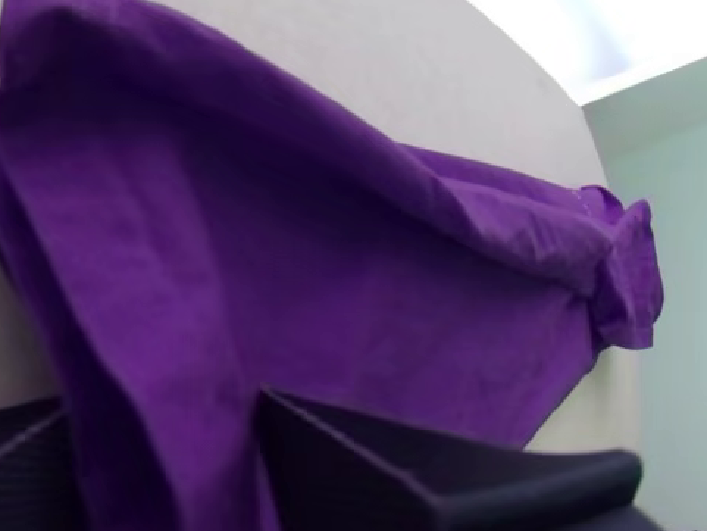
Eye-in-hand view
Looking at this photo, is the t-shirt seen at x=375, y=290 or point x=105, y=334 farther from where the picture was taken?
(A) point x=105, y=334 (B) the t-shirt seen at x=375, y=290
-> (B) the t-shirt seen at x=375, y=290
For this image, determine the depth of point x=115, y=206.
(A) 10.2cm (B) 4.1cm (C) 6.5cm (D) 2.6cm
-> (A) 10.2cm
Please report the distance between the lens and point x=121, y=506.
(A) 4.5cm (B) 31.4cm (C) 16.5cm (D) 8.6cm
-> (D) 8.6cm
